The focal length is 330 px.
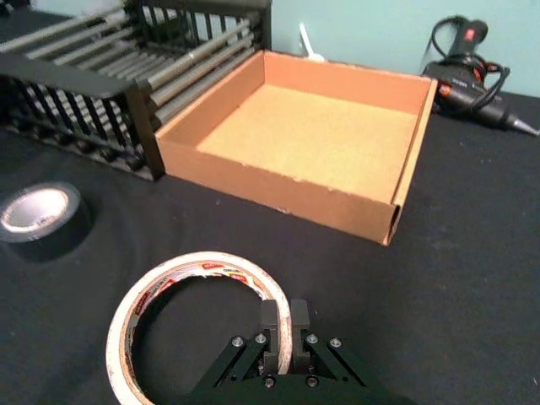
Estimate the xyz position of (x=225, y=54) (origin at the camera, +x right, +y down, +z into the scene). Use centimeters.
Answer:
(-4.7, -15.6, 33.7)

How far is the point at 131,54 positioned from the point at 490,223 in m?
0.48

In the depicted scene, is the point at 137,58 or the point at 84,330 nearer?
the point at 84,330

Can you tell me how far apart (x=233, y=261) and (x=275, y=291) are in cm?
3.2

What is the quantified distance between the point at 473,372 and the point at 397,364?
0.04 meters

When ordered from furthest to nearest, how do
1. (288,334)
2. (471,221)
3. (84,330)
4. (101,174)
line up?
(101,174), (471,221), (84,330), (288,334)

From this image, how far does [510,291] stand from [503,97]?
0.28 metres

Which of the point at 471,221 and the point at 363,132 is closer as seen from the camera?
the point at 471,221

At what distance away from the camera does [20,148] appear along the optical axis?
0.34m

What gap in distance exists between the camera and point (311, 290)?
21.2 cm

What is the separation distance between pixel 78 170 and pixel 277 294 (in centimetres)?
23.8

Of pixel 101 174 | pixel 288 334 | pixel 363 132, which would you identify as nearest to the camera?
pixel 288 334

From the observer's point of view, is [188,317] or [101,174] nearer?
[188,317]

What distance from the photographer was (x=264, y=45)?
39.7 cm

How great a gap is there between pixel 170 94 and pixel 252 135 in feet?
0.29

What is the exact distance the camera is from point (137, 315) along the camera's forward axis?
0.18 m

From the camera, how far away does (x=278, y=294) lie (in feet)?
0.60

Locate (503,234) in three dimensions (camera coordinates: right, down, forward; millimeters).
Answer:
(168, 20, 238)

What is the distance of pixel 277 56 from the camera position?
390mm

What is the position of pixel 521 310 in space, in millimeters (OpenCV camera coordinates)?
(150, 62, 198)

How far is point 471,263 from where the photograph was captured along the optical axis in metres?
0.22

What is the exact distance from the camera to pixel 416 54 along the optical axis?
0.42 m

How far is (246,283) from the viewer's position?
204 millimetres
